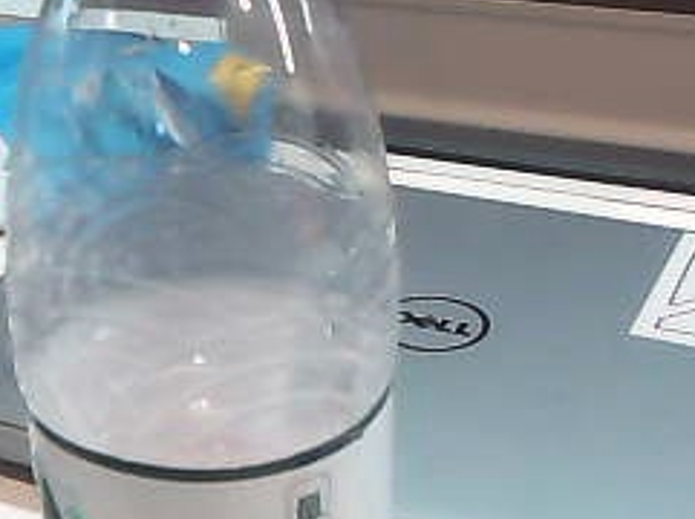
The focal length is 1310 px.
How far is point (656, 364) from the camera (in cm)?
42.1
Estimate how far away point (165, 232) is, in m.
0.181
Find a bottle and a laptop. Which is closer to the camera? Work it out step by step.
Bottle: pixel (200, 278), depth: about 18.3 cm
Laptop: pixel (673, 433), depth: about 38.7 cm
Compare the depths: 18.3 < 38.7
Closer: bottle
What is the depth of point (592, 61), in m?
0.664
